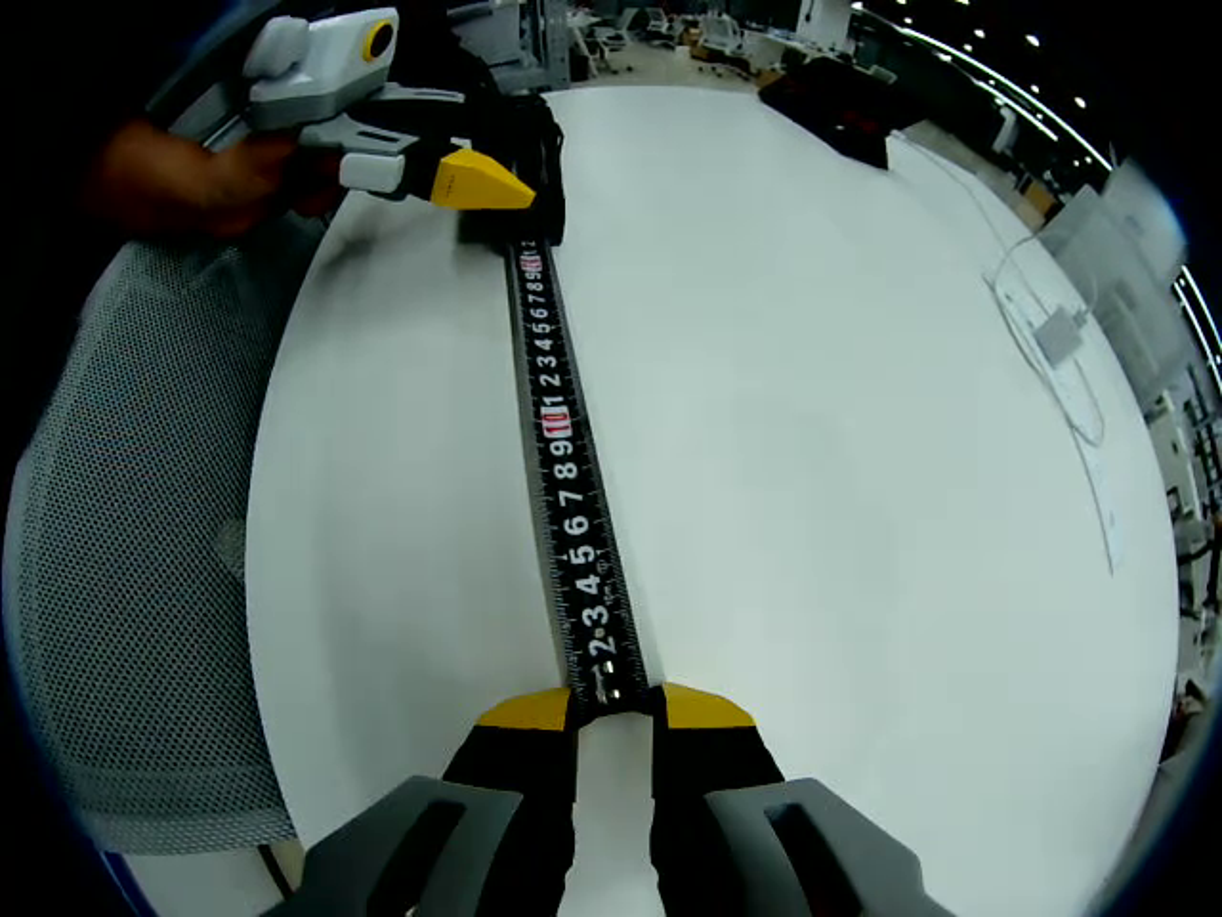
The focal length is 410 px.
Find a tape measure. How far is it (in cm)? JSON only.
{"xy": [583, 572], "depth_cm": 12.1}
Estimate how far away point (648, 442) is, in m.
0.155
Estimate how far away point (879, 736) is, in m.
0.114
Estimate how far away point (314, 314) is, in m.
0.195
